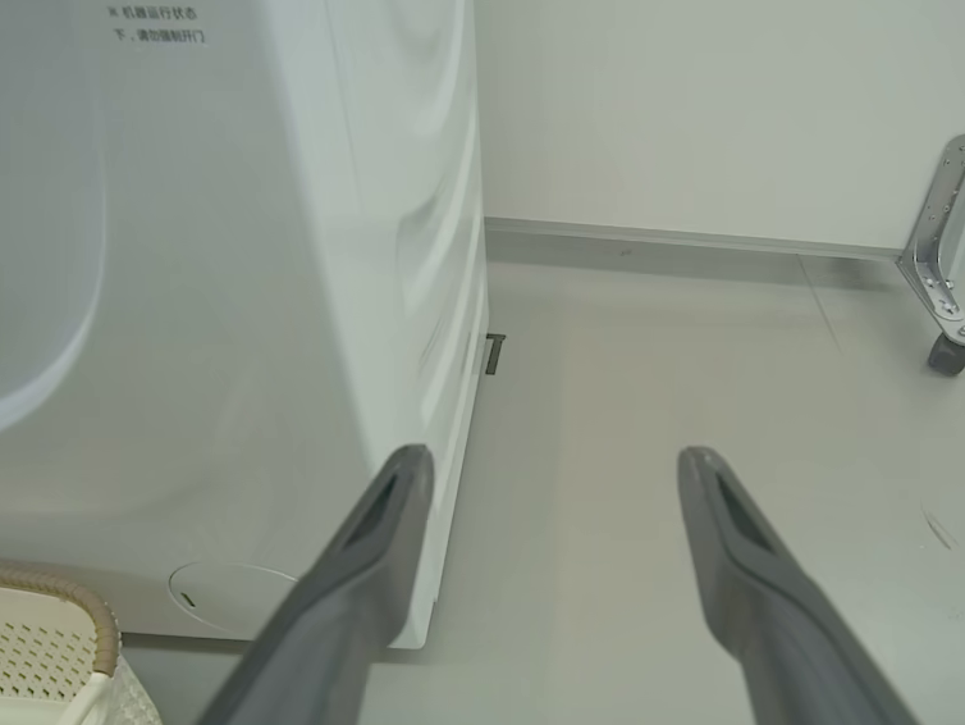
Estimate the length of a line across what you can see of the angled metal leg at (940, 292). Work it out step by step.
Physical size ≈ 24.3 cm
Edges: (937, 168), (942, 371)
Apparent size = √((942 - 937)² + (371 - 168)²) = 203 px
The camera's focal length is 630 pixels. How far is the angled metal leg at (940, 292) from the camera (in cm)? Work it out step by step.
Distance = focal length × physical size / apparent size = 630 × 24.3 / 203 = 75.4 cm
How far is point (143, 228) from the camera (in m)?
0.236
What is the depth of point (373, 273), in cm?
29.5
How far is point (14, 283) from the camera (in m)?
0.274
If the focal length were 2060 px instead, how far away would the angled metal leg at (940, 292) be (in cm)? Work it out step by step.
Distance = focal length × physical size / apparent size = 2060 × 24.3 / 203 = 246.6 cm
